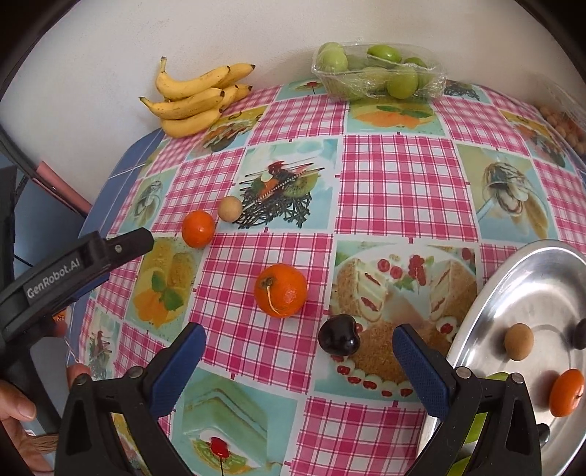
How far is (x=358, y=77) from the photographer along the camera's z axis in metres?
0.200

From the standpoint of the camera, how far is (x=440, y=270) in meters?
0.142

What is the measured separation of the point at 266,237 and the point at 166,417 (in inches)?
8.23

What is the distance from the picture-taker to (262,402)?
0.468 ft

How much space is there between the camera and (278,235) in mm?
195

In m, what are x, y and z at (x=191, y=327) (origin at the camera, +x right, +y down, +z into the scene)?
(-0.050, 0.033, 0.095)

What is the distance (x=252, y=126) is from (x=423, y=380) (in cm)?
34.0

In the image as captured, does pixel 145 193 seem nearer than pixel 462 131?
No

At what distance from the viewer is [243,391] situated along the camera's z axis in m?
0.150

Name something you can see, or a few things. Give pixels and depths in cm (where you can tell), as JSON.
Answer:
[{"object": "stemmed mandarin", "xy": [281, 290], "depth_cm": 14.1}, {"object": "brown fruit", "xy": [518, 342]}, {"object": "dark cherry", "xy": [338, 335], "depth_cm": 13.0}, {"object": "metal plate", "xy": [476, 311], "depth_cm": 9.6}]

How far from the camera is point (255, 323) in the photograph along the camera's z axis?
0.560 feet

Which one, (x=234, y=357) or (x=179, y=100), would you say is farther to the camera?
(x=179, y=100)

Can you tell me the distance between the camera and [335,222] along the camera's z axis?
18.3cm

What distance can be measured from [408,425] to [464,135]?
286 millimetres

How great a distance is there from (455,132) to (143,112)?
697 millimetres

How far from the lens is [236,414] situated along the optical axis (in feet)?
0.469

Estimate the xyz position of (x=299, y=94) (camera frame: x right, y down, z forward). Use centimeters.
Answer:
(0.4, -26.6, 29.5)

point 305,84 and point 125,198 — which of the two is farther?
point 125,198
